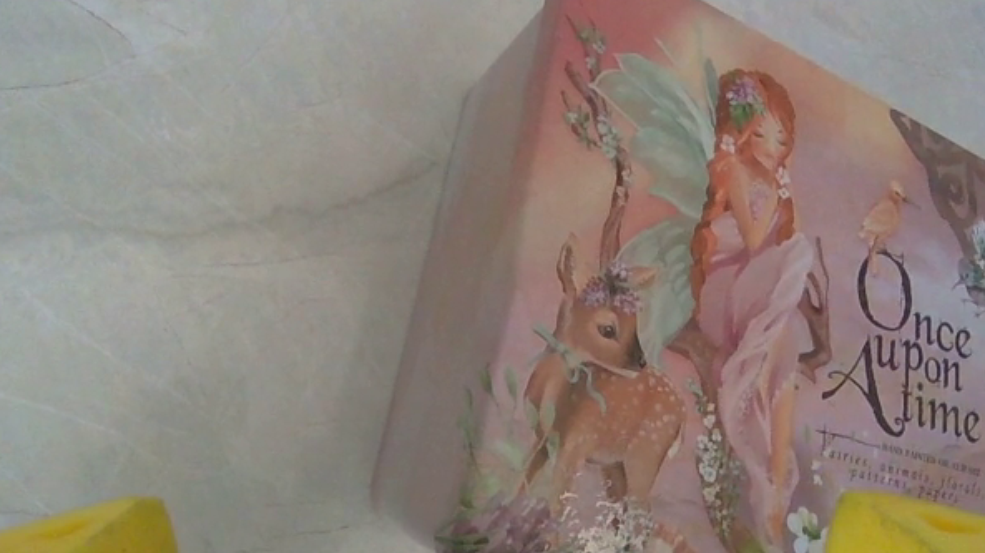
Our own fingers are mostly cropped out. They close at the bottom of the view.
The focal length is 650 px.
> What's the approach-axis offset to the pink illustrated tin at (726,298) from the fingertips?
~9.5 cm
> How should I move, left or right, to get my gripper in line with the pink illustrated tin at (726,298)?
Right
